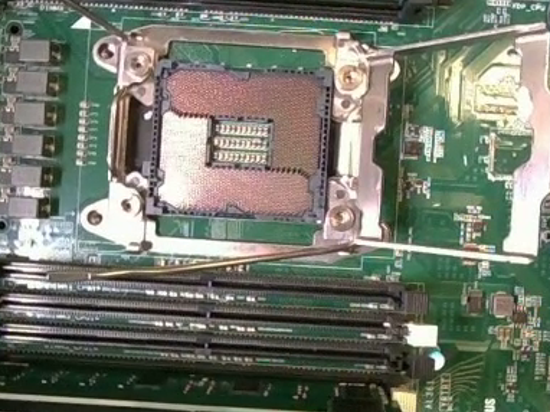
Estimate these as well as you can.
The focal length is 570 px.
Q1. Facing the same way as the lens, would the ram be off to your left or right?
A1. left

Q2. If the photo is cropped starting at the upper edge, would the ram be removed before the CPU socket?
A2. no

